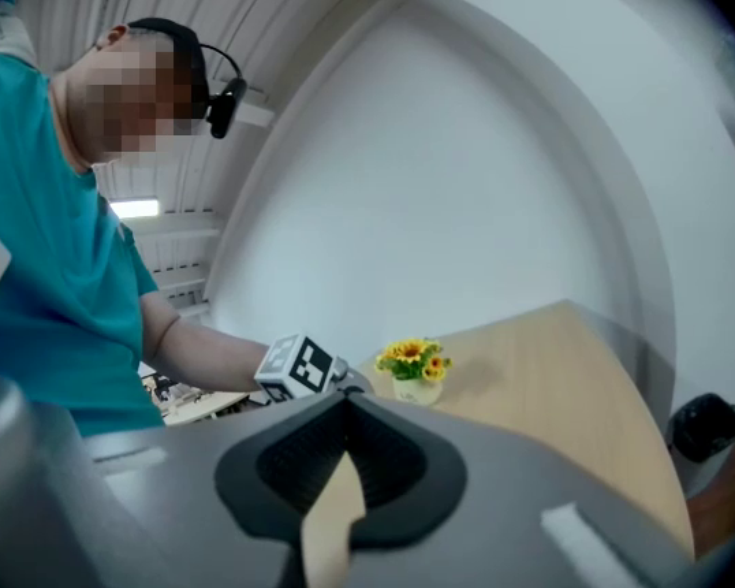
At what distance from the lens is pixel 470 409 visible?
0.381 meters

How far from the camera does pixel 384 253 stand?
111.1 cm

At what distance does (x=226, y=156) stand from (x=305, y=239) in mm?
1394

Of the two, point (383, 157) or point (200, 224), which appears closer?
point (383, 157)

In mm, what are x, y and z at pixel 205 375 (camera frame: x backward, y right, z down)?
(-239, -238, 122)

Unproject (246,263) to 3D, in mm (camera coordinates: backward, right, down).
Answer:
(-2165, -1411, -370)

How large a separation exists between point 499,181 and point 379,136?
0.650 metres

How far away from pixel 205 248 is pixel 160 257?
785 mm

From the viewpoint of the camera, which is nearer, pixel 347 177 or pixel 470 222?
pixel 470 222

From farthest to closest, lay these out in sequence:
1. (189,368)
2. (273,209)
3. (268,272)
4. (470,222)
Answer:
1. (268,272)
2. (273,209)
3. (470,222)
4. (189,368)

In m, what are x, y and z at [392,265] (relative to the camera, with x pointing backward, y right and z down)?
(-1.100, 0.136, -0.150)

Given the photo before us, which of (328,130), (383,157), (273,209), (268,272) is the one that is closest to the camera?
(383,157)

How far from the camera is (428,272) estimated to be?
3.257ft

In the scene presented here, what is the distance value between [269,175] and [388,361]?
1866 mm

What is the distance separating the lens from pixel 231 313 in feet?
9.497

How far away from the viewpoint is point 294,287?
65.91 inches

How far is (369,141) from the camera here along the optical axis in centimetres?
99.6

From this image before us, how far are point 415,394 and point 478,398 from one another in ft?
0.485

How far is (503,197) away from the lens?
728 millimetres

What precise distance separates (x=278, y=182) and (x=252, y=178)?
1.202 ft

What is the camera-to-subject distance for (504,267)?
2.585 feet

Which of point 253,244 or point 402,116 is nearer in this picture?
point 402,116

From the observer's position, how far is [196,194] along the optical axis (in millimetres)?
1794
